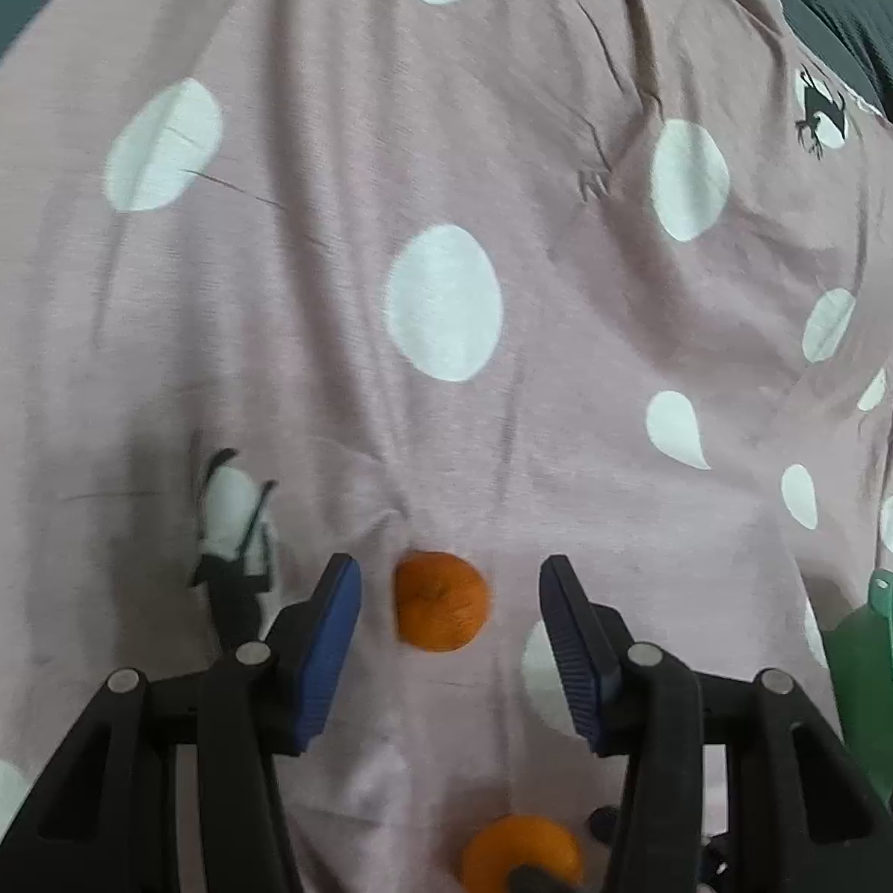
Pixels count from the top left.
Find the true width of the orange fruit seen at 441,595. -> 0.037 metres
